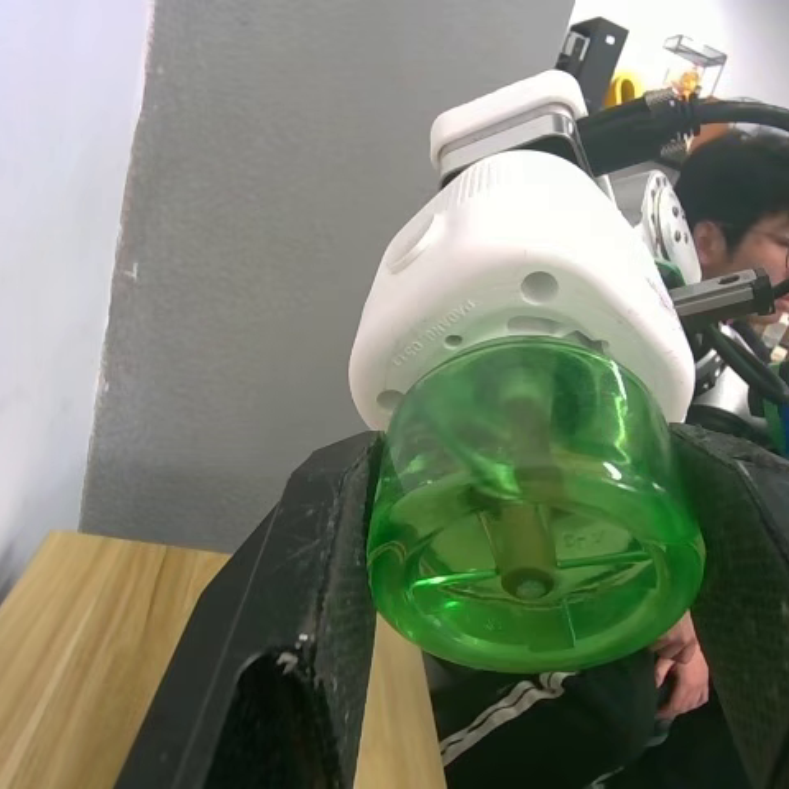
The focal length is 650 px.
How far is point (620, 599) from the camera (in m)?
0.085
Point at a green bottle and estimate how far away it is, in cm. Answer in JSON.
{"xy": [533, 538], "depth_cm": 7.9}
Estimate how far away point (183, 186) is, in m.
0.587
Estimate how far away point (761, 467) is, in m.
0.075
